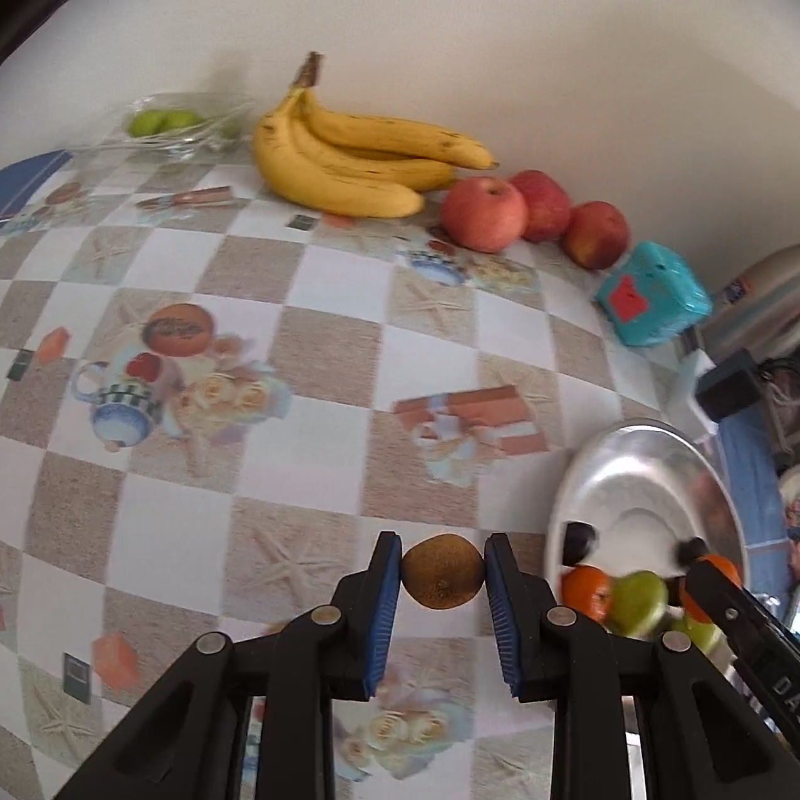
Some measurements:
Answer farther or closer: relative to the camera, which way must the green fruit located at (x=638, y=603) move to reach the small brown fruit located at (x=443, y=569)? closer
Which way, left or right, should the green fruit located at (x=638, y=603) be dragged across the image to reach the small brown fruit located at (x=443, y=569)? left
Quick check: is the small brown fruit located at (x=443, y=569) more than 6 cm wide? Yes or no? no
